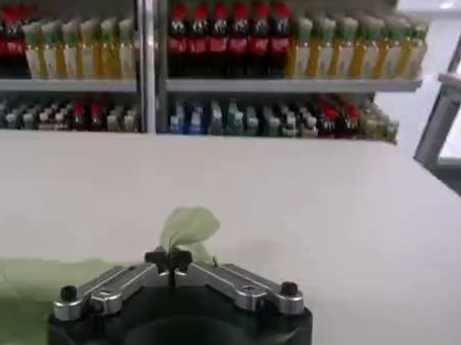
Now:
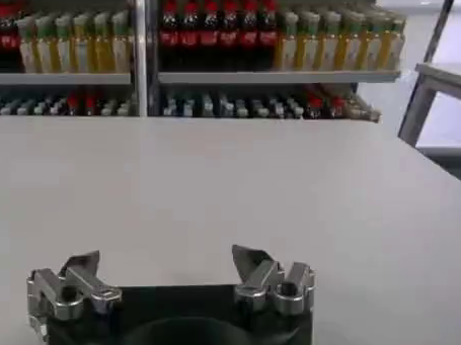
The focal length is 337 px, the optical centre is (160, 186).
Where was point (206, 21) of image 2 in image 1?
[215, 27]
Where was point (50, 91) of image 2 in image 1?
[56, 97]
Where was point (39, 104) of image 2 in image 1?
[44, 110]
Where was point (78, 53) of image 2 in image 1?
[84, 59]
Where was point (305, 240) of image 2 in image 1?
[309, 293]
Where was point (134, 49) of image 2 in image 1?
[141, 55]
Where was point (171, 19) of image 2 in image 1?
[180, 25]
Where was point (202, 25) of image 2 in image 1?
[211, 32]
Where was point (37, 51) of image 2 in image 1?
[44, 57]
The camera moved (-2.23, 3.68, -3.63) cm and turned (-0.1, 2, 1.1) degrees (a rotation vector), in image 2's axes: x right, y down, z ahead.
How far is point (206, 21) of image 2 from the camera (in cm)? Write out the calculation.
In image 1: (215, 27)
Lens distortion: small
With the camera's turn undone = (215, 27) rotated by (0.1, -2, -1.1) degrees = (200, 26)
Parallax in x = 200 - 206 = -6 px, too small to triangulate
Depth by eye ≈ 121.4 cm
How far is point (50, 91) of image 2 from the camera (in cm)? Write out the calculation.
In image 1: (56, 97)
Lens distortion: small
With the camera's turn undone = (56, 97) rotated by (0.1, -2, -1.1) degrees = (41, 97)
Parallax in x = 41 - 50 = -9 px, too small to triangulate
Depth by eye ≈ 156.9 cm
